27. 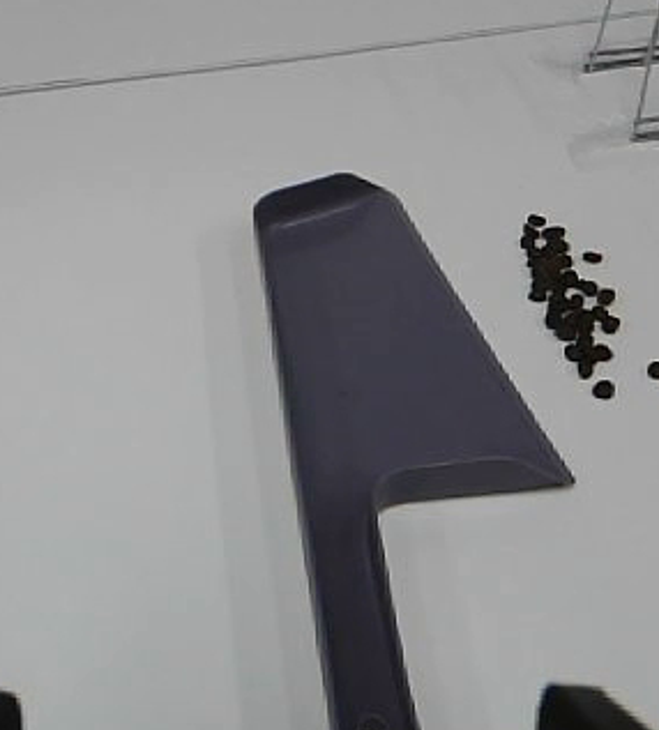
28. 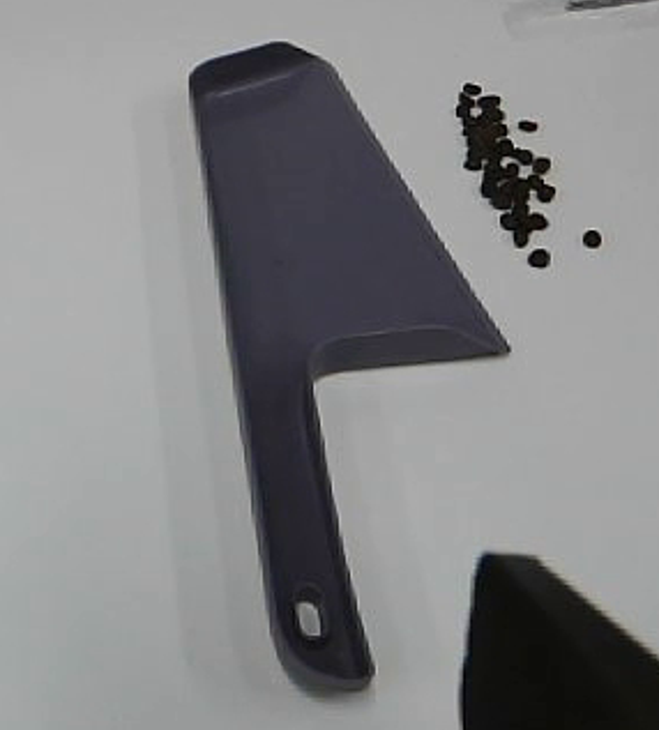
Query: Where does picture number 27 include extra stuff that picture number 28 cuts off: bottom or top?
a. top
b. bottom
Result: a.
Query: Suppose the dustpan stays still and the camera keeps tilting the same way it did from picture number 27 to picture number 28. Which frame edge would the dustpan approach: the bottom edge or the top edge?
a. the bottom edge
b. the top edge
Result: b.
